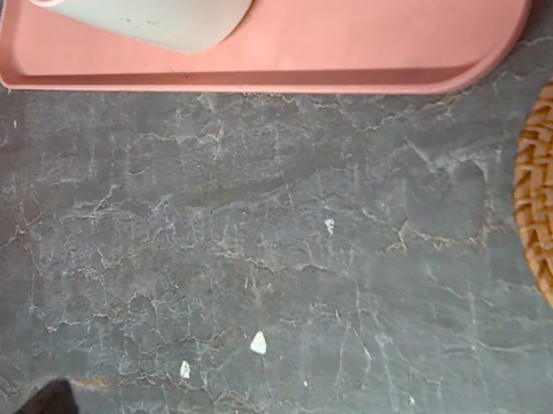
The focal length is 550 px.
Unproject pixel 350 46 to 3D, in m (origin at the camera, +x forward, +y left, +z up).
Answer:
(0.222, -0.031, 0.064)

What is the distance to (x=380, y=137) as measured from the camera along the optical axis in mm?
216

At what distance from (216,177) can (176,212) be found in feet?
0.104

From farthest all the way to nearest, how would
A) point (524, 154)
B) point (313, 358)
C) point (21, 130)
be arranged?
point (21, 130), point (313, 358), point (524, 154)

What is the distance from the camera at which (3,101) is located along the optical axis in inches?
16.84

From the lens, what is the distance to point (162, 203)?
300 mm

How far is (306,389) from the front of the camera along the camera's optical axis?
0.235 m

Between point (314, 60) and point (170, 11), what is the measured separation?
0.065 metres

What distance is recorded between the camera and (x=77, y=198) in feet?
1.153

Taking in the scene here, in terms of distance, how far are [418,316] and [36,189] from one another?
0.280 metres

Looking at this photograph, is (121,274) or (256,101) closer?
(256,101)

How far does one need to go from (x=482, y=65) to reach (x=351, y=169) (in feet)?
0.225

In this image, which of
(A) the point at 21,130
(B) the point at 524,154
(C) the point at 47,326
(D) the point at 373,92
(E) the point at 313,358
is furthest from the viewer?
(A) the point at 21,130

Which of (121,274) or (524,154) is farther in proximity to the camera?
(121,274)

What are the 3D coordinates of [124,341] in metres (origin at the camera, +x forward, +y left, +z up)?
(0.313, 0.077, -0.062)

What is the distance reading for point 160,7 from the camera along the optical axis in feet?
0.748

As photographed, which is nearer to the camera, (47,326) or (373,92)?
(373,92)

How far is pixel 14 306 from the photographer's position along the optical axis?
38.9 centimetres

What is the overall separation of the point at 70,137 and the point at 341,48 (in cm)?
20.9

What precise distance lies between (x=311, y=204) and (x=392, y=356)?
2.53 inches

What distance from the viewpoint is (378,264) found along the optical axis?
215 millimetres

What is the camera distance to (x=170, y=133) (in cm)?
29.9

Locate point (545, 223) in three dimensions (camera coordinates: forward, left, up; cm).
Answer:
(17.1, -8.5, -0.4)
